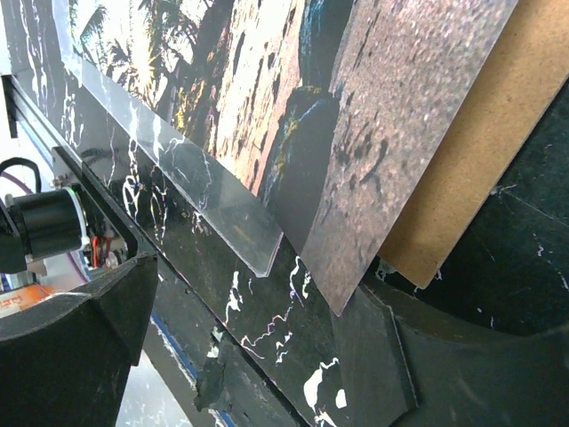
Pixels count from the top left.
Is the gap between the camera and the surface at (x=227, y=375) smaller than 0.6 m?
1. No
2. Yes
2. Yes
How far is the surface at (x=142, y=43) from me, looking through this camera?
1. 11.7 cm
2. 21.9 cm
2. 21.9 cm
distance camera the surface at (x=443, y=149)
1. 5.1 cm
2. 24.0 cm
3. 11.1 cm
3. 11.1 cm
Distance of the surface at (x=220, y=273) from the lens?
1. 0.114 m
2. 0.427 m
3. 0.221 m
3. 0.221 m
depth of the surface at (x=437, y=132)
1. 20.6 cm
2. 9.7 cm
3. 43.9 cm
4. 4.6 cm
2. 9.7 cm
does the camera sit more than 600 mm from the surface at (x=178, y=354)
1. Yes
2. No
2. No
